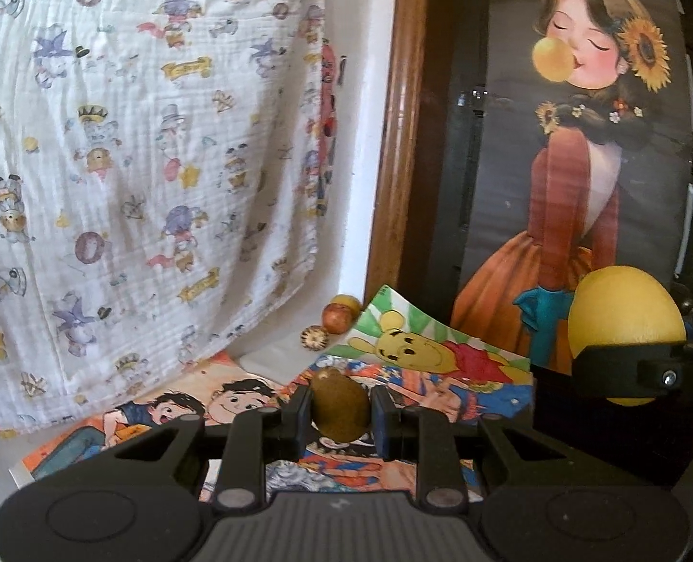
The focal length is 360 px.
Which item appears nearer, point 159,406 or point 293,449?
point 293,449

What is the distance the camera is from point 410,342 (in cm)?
71.4

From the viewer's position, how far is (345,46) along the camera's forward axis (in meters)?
0.631

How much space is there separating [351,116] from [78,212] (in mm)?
596

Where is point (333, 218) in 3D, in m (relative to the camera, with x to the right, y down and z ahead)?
(-0.028, -0.136, 0.766)

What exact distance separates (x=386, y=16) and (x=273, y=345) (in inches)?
30.23

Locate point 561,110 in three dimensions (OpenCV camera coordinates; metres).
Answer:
(0.535, -0.439, 0.700)

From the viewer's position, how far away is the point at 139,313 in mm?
373

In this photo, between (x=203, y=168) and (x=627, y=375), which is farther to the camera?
(x=203, y=168)

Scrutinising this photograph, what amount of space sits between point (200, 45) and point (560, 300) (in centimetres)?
92.1

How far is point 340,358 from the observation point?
617 millimetres

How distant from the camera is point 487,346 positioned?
723 mm

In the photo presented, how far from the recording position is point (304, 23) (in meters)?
0.501

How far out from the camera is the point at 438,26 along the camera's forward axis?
26.60 inches

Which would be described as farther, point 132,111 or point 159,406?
point 159,406

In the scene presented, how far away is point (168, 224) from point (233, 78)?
0.214 metres

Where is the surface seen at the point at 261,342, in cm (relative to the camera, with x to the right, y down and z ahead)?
(-15.7, 11.3, 64.3)

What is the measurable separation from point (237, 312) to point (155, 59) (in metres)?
0.392

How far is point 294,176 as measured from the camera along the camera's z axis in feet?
1.902

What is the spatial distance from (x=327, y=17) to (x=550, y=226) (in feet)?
2.281

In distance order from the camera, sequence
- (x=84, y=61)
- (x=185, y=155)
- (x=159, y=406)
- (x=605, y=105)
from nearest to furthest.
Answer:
(x=84, y=61) < (x=185, y=155) < (x=159, y=406) < (x=605, y=105)

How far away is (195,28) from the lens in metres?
0.338

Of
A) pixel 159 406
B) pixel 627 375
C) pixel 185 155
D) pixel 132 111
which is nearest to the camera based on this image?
pixel 627 375
